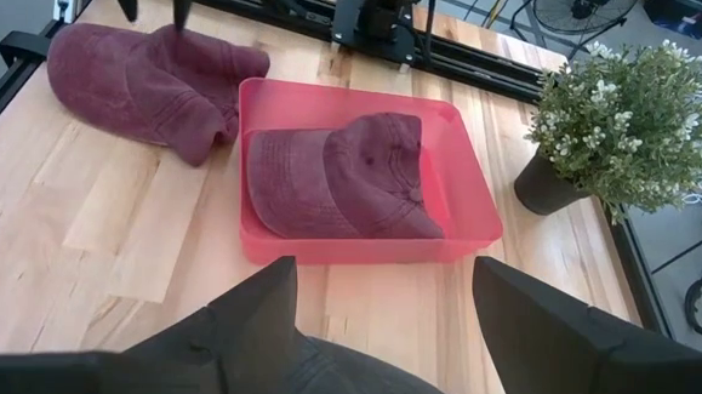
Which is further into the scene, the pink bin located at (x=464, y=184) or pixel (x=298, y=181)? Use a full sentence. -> In this photo, of the pink bin located at (x=464, y=184) and pixel (x=298, y=181), the more distant one is the pink bin located at (x=464, y=184).
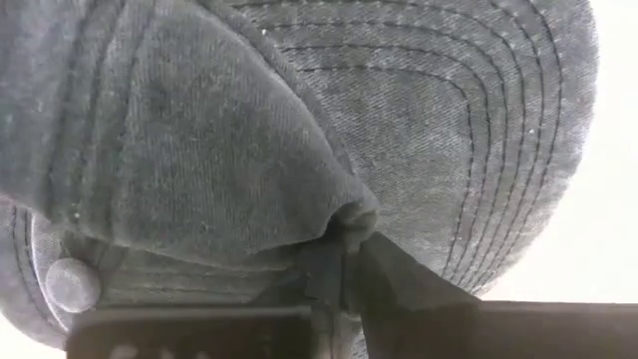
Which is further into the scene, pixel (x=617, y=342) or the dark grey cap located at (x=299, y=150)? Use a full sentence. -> In this photo, of pixel (x=617, y=342) and the dark grey cap located at (x=299, y=150), the more distant one is the dark grey cap located at (x=299, y=150).
